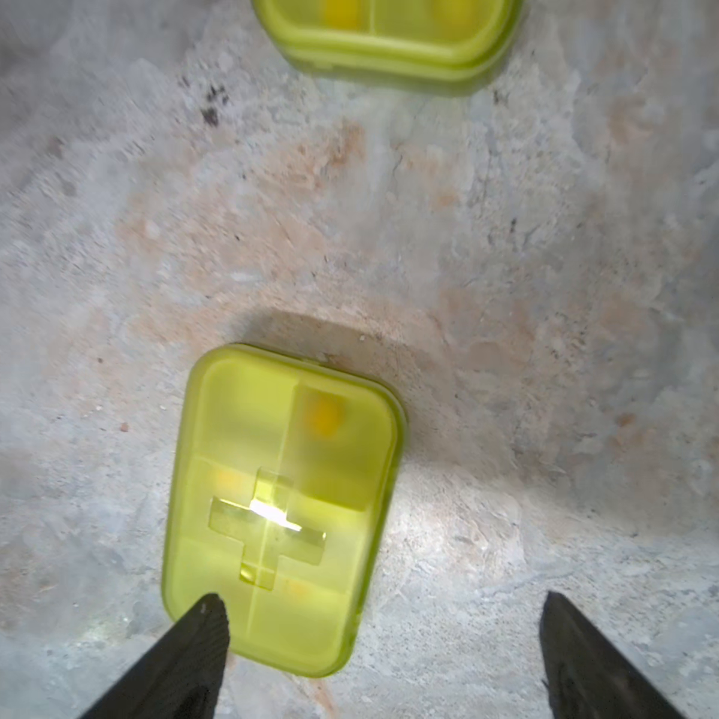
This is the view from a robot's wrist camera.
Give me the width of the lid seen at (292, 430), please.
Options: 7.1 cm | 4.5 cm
7.1 cm
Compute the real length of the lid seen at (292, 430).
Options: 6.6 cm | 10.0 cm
10.0 cm
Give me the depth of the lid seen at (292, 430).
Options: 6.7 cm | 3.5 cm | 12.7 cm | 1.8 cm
12.7 cm
